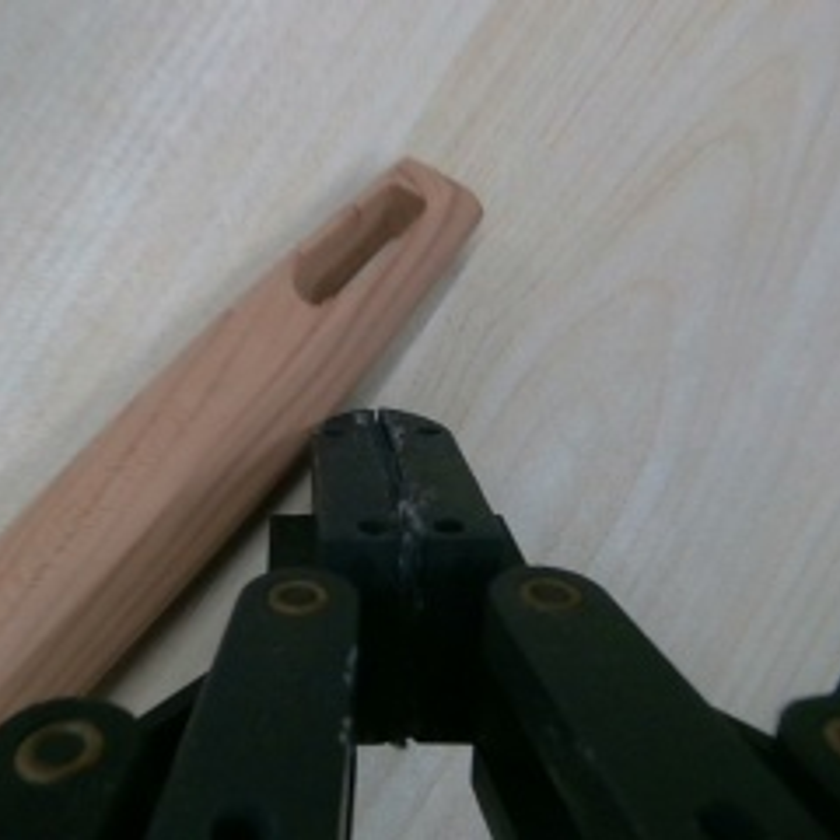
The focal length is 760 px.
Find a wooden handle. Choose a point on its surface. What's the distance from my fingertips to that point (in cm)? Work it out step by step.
Where the fingertips would meet: pixel (380, 471), depth ≈ 11.4 cm
Wooden handle: pixel (71, 586), depth ≈ 10.5 cm
Forward = object depth − fingertip depth = 10.5 − 11.4 = -0.9 cm
Right of the fingertips ≈ -4.3 cm
Down from the fingertips ≈ 1.5 cm
Distance = √(forward² + right² + down²) = √((-0.9)² + (-4.3)² + 1.5²) = 4.6 cm
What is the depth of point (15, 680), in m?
0.101
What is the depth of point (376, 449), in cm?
9.1
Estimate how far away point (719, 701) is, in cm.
12.7
